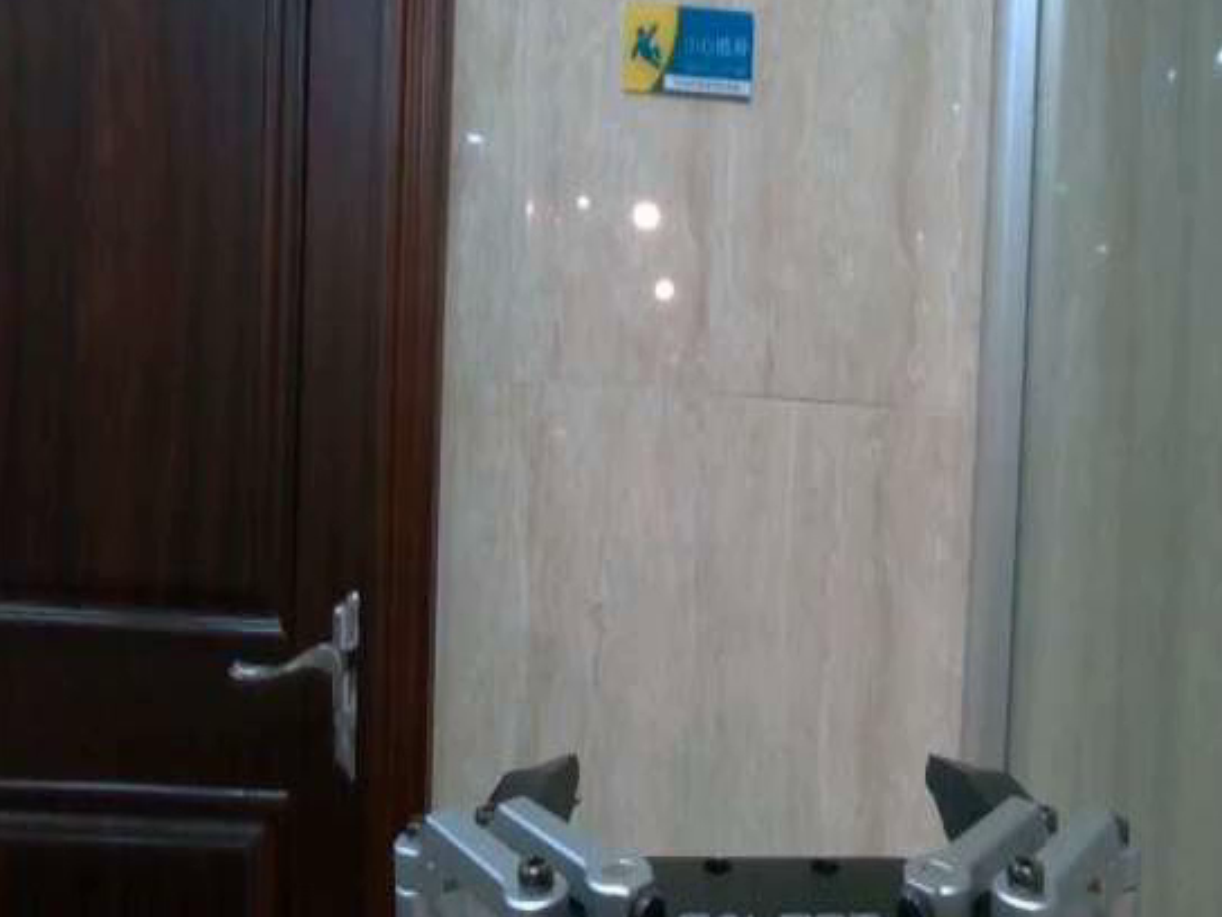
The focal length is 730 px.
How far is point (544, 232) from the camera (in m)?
0.668
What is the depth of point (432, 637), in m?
0.658
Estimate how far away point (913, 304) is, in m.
0.682
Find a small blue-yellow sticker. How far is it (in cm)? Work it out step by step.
Pixel: (681, 50)
Endpoints: (622, 45), (752, 55)
Size in the image = √((752 − 622)² + (55 − 45)²) = 130 px
Actual size ≈ 12.0 cm
Depth = focal length × actual size / size in the image = 730 × 12.0 / 130 = 67.4 cm
